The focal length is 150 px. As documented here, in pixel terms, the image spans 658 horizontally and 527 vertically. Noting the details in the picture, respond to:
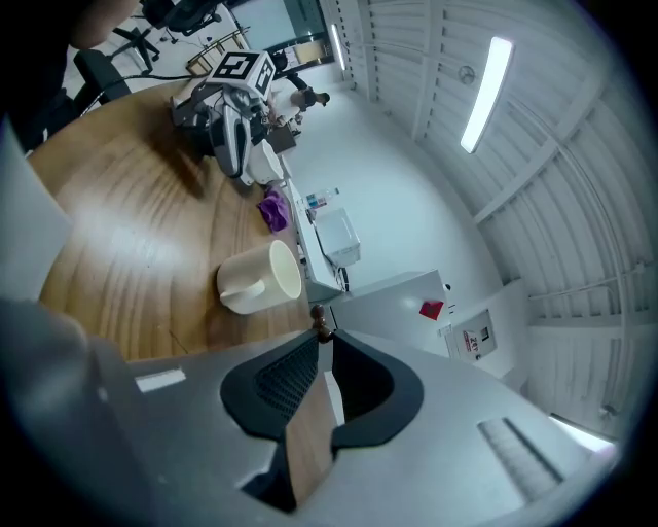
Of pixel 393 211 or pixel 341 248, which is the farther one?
pixel 393 211

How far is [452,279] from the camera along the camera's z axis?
150.5cm

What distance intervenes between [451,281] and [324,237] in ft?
5.170

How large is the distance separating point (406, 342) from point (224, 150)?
4.288 feet

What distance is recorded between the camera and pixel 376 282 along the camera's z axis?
1.533m

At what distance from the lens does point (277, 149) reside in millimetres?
2341

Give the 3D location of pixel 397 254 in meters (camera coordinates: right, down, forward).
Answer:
(0.793, -0.045, 1.698)

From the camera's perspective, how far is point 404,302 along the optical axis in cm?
100.6

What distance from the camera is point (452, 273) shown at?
152.3cm

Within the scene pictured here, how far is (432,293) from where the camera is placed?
982mm

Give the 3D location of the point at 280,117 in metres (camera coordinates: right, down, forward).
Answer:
(-0.507, -1.480, 1.259)

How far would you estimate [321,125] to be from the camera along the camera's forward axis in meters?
2.476

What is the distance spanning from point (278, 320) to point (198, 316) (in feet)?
0.568

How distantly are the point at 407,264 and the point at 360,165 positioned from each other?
1.576m

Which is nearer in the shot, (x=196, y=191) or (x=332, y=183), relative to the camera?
(x=196, y=191)

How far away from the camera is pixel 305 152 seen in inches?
92.05

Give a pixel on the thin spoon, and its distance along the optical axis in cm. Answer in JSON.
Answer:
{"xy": [320, 325], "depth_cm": 10.7}

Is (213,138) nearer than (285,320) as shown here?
Yes
